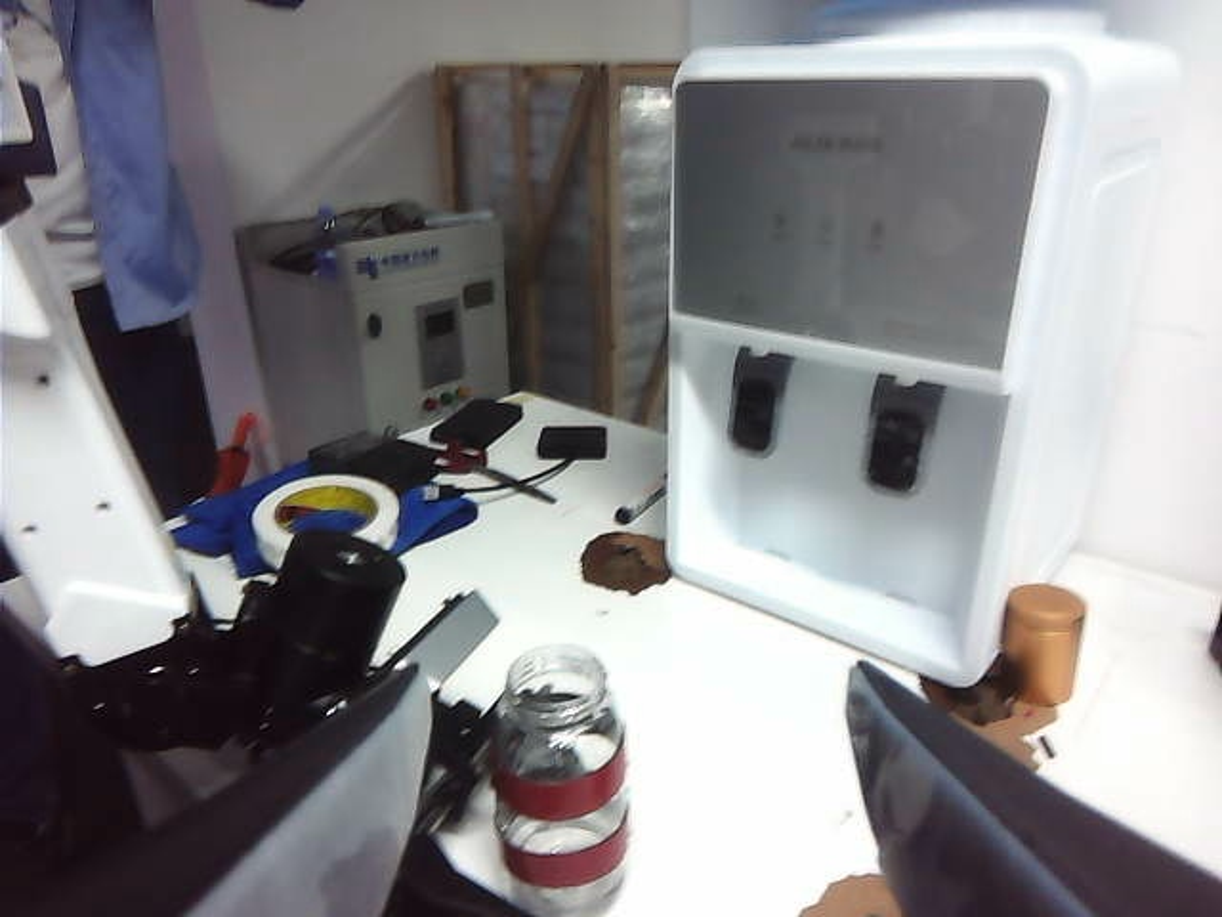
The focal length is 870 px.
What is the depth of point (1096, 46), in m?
0.449
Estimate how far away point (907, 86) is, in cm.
45.9
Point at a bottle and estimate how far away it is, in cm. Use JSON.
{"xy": [558, 736], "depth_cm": 38.8}
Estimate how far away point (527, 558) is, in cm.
73.9
